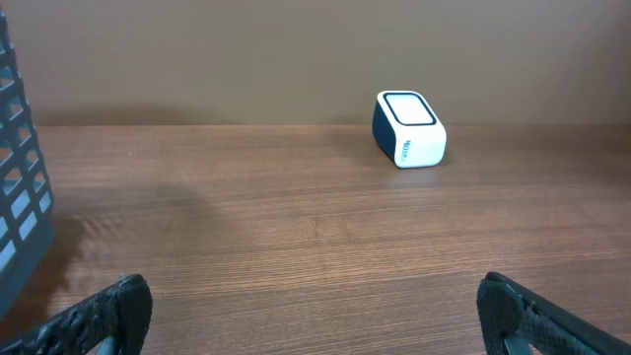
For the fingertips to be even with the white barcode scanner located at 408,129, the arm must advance 0.392 m.
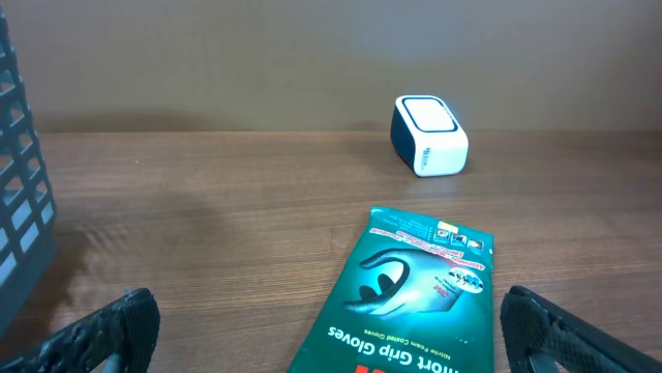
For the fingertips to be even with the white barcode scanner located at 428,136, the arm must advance 0.392 m.
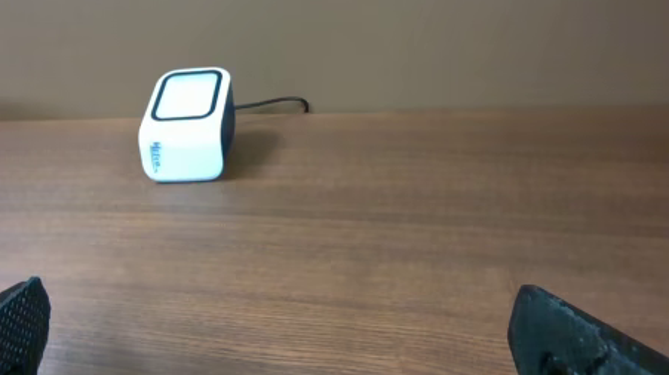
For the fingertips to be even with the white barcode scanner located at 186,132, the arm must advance 0.377 m.
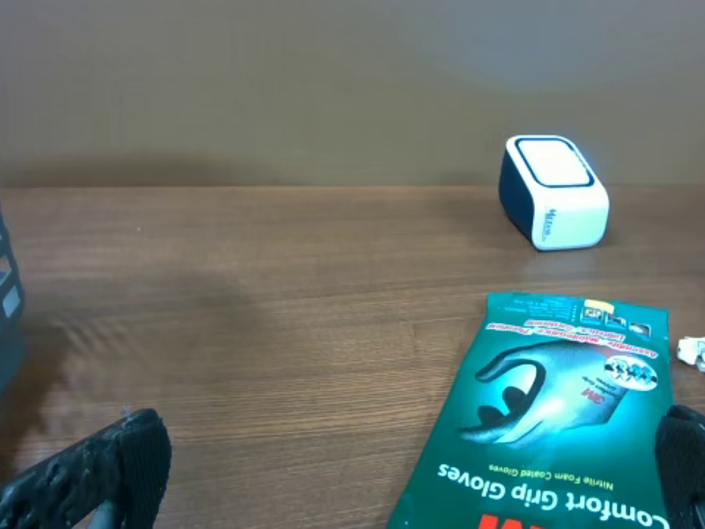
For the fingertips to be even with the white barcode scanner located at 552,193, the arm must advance 0.392 m.
